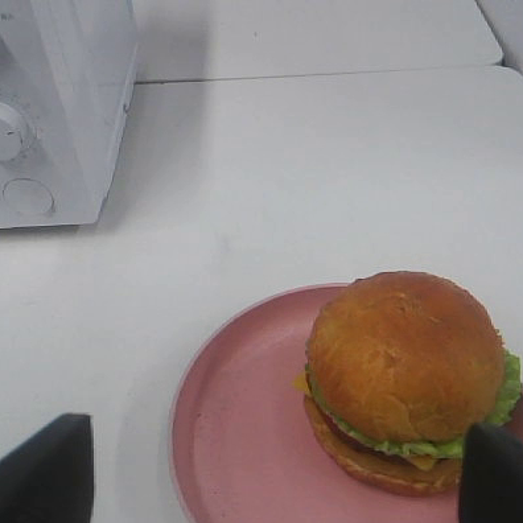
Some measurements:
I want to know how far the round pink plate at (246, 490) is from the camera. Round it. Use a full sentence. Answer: The estimated depth of the round pink plate at (246, 490) from the camera is 14 inches.
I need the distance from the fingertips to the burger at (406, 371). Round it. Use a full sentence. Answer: The distance from the fingertips to the burger at (406, 371) is 8 inches.
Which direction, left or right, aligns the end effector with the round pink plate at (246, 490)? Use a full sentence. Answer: Relative to my fingers, the round pink plate at (246, 490) is on my left.
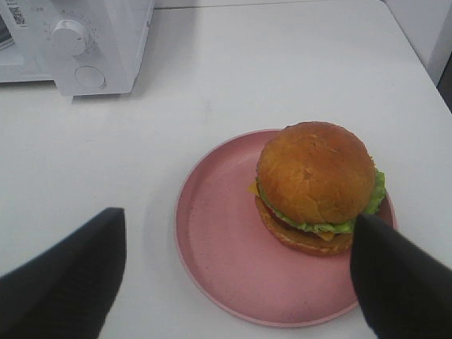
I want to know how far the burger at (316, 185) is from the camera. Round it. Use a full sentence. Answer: The estimated depth of the burger at (316, 185) from the camera is 12 inches.
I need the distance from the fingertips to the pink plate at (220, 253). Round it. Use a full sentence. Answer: The distance from the fingertips to the pink plate at (220, 253) is 10 inches.
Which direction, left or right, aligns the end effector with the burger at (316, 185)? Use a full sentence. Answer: Relative to my fingers, the burger at (316, 185) is on my right.
